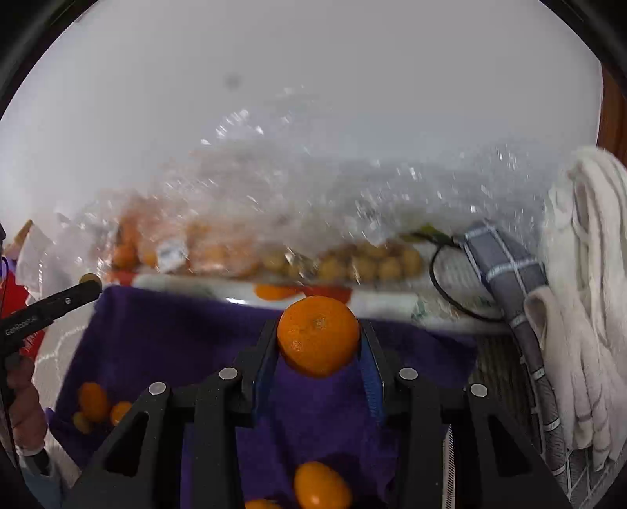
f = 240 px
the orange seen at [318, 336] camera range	10.1cm.
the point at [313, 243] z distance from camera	20.6cm.
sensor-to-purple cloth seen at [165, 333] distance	19.4cm.
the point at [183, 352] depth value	18.5cm.
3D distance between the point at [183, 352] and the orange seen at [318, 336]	15.7cm.
